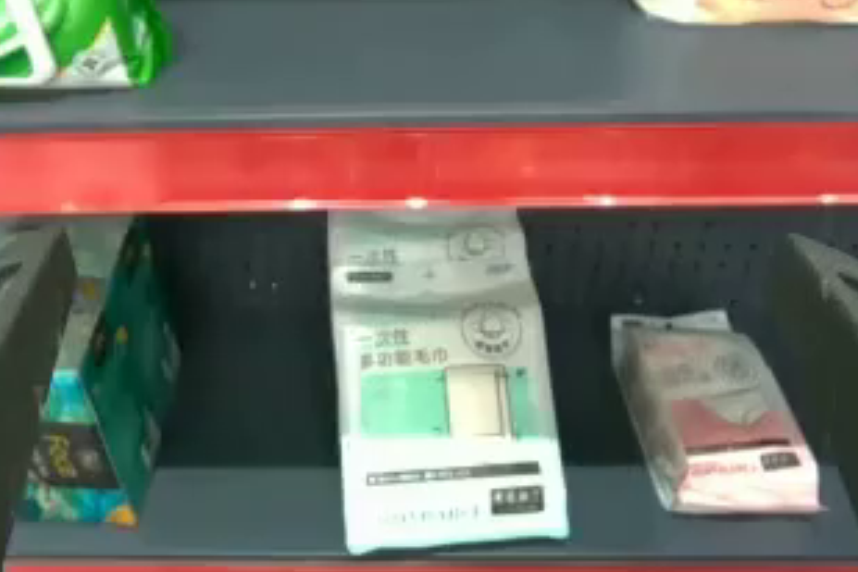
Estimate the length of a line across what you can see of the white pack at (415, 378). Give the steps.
True size ≈ 17.0 cm
Endpoints: (339, 383), (547, 371)
Size in the image = sqrt((547 - 339)^2 + (383 - 371)^2) = 208 px
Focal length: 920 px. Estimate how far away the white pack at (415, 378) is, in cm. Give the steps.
Depth = focal length * true size / size in the image = 920 * 17.0 / 208 = 75.2 cm
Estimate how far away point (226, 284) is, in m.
0.906
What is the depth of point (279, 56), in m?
0.497
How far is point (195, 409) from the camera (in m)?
0.862
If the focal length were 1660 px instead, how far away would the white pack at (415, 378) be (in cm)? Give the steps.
Depth = focal length * true size / size in the image = 1660 * 17.0 / 208 = 135.7 cm
